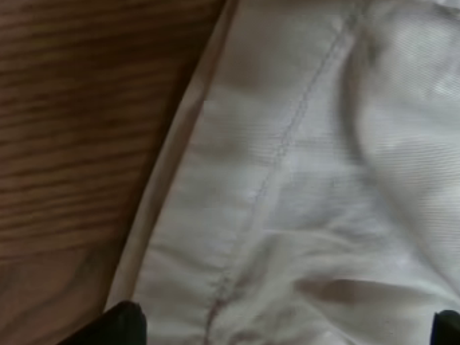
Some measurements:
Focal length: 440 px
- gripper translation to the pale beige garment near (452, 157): Right: 0.054 meters, up: 0.013 meters and forward: 0.061 meters
